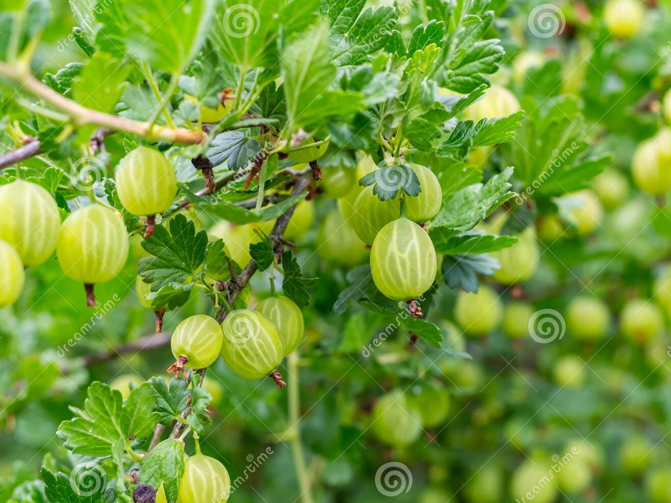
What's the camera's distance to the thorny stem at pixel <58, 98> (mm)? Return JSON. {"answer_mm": 245}
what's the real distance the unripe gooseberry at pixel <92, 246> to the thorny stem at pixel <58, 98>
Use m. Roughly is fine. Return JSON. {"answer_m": 0.04}
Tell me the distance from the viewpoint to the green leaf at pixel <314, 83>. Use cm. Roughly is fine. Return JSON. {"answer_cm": 25}
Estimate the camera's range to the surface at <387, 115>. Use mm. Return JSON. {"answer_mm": 277}
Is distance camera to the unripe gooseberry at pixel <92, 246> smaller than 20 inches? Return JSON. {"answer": true}
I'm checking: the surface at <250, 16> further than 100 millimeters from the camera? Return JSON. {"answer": true}
